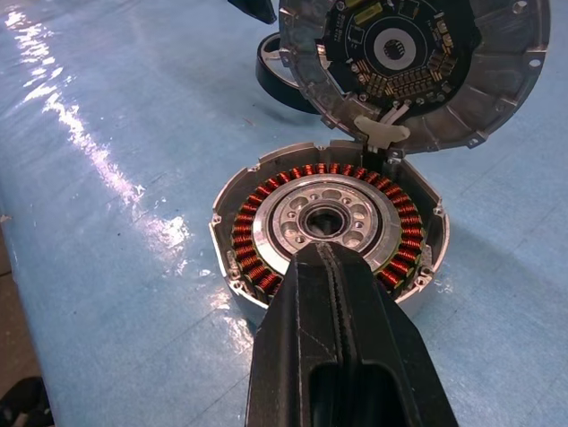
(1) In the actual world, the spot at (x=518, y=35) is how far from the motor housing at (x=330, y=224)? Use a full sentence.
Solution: distance from the spot at (x=518, y=35) to the motor housing at (x=330, y=224) is roughly 9.5 centimeters
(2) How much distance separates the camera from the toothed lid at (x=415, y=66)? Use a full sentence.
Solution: The estimated depth of the toothed lid at (x=415, y=66) from the camera is 13.8 centimeters.
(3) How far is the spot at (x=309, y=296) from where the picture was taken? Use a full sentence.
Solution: The spot at (x=309, y=296) has a depth from the camera of 7.2 centimeters.
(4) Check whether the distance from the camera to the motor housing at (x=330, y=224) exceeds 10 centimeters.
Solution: Yes.
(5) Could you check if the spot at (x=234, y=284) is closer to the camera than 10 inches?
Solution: Yes.
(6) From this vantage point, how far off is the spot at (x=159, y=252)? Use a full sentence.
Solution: The range from the camera to the spot at (x=159, y=252) is 19.2 centimeters.
